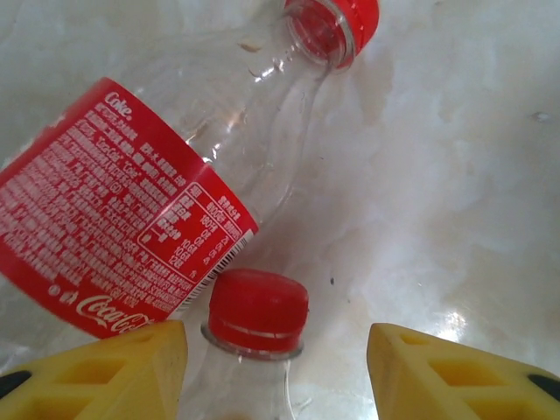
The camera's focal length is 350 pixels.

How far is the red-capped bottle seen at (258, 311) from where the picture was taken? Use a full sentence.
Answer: The scene depth at the red-capped bottle seen at (258, 311) is 9.4 centimeters.
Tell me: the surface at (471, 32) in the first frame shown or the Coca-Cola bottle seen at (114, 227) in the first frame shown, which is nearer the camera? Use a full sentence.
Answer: For the surface at (471, 32) in the first frame shown versus the Coca-Cola bottle seen at (114, 227) in the first frame shown, closer to the camera is the Coca-Cola bottle seen at (114, 227) in the first frame shown.
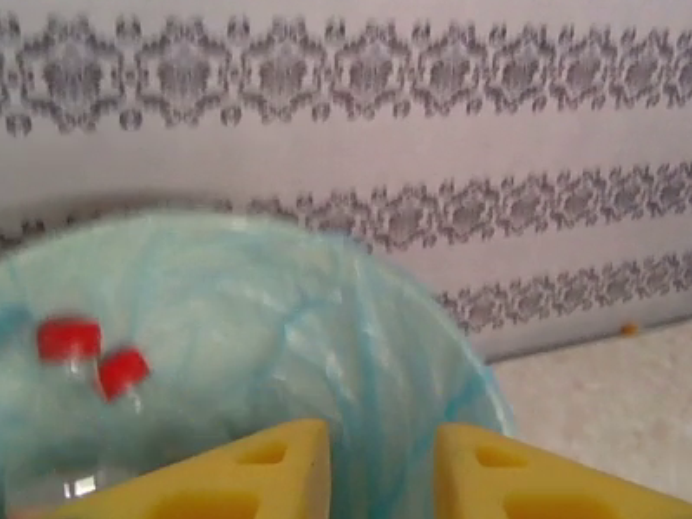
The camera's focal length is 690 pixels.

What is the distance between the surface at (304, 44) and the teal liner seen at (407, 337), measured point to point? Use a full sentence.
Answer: From the surface at (304, 44) to the teal liner seen at (407, 337) it is 18.7 centimeters.
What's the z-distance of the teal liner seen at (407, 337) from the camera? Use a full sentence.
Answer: The teal liner seen at (407, 337) lies at roughly 35.6 centimeters from the camera.
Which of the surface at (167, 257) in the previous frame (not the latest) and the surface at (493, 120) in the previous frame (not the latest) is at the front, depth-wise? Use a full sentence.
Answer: For the surface at (167, 257) in the previous frame (not the latest) versus the surface at (493, 120) in the previous frame (not the latest), closer to the camera is the surface at (167, 257) in the previous frame (not the latest).
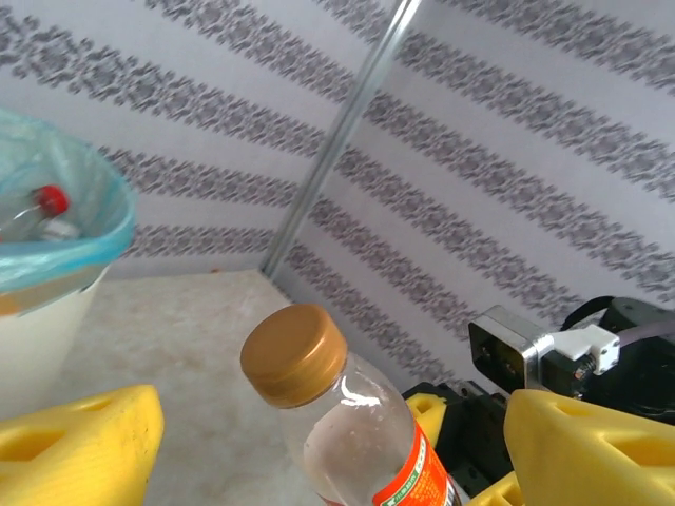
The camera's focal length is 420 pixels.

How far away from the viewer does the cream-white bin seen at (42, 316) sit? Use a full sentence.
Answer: From the lens, the cream-white bin seen at (42, 316) is about 29.6 centimeters away.
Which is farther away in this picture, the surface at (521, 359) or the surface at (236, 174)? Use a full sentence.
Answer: Of the pair the surface at (521, 359) and the surface at (236, 174), the one farther out is the surface at (236, 174).
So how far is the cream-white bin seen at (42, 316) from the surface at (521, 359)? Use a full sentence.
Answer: Measured in 3D, the distance from the cream-white bin seen at (42, 316) to the surface at (521, 359) is 31.8 centimeters.
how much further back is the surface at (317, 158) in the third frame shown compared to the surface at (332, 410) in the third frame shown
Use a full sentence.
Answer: The distance from the camera to the surface at (317, 158) in the third frame shown exceeds that to the surface at (332, 410) in the third frame shown by 80.7 centimeters.
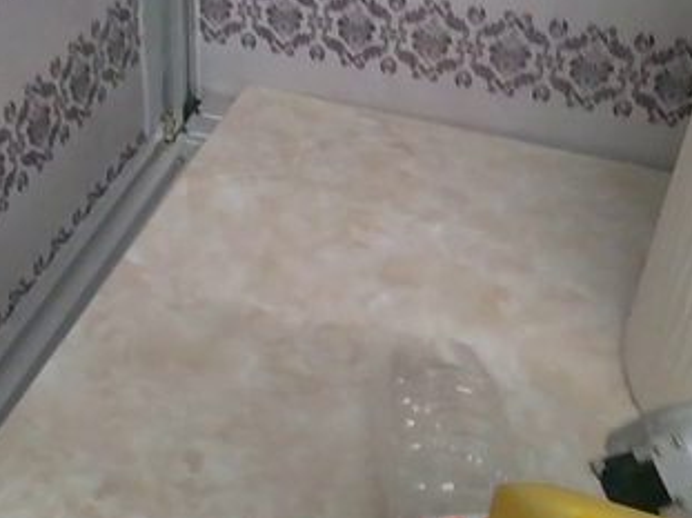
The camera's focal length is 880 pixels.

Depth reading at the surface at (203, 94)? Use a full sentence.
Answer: The surface at (203, 94) sits 76.9 centimeters from the camera.
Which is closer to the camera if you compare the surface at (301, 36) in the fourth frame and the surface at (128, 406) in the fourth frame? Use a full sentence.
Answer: Measured from the camera, the closer of the surface at (301, 36) in the fourth frame and the surface at (128, 406) in the fourth frame is the surface at (128, 406) in the fourth frame.
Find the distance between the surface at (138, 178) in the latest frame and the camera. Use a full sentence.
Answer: In camera coordinates, the surface at (138, 178) in the latest frame has a depth of 69.5 centimeters.
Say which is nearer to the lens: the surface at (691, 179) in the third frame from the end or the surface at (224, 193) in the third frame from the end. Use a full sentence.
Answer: Of the two, the surface at (691, 179) in the third frame from the end and the surface at (224, 193) in the third frame from the end, the one nearest the camera is the surface at (224, 193) in the third frame from the end.
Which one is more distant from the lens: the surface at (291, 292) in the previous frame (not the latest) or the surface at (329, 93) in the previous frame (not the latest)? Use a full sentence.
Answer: Depth comparison of the surface at (291, 292) in the previous frame (not the latest) and the surface at (329, 93) in the previous frame (not the latest): the farther is the surface at (291, 292) in the previous frame (not the latest).
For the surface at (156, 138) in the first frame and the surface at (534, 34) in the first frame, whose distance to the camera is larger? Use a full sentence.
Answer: Depth comparison of the surface at (156, 138) in the first frame and the surface at (534, 34) in the first frame: the farther is the surface at (534, 34) in the first frame.
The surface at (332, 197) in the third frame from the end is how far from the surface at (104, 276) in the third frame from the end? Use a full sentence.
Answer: The actual distance between the surface at (104, 276) in the third frame from the end and the surface at (332, 197) in the third frame from the end is close to 19.0 centimeters.
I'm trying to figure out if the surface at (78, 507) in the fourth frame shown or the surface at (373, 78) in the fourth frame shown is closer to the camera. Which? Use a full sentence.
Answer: In the comparison between the surface at (78, 507) in the fourth frame shown and the surface at (373, 78) in the fourth frame shown, the closer to the camera is the surface at (78, 507) in the fourth frame shown.
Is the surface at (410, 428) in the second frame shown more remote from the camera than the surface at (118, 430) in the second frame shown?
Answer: No.
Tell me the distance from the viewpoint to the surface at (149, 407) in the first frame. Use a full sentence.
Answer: From where the picture was taken, the surface at (149, 407) in the first frame is about 7.0 centimeters away.
